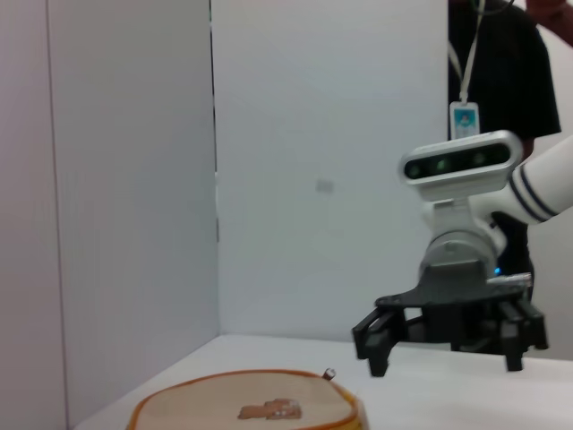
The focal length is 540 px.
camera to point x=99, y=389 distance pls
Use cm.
68.8 centimeters
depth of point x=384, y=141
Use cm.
91.9 centimeters
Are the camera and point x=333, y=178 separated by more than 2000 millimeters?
nope
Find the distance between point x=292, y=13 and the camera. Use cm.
95.4 centimeters
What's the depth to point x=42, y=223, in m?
0.602 meters
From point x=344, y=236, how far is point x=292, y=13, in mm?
397 millimeters
